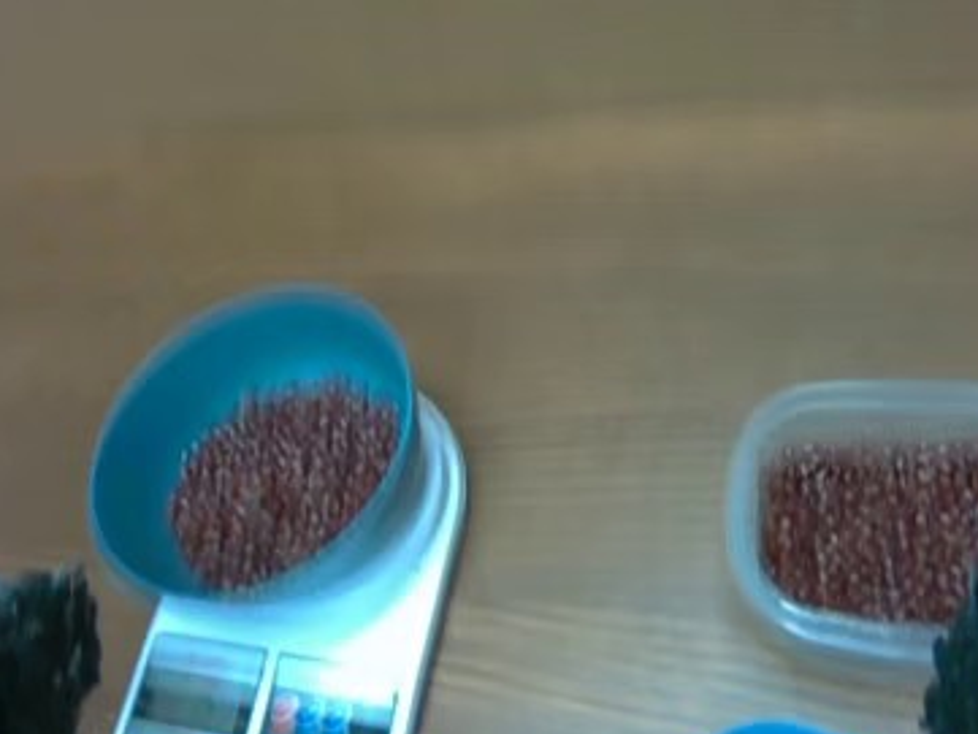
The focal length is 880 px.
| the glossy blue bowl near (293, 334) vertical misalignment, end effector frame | 14.9 cm down |
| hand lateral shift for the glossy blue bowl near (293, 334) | 13.3 cm left |
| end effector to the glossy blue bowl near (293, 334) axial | 36.3 cm |
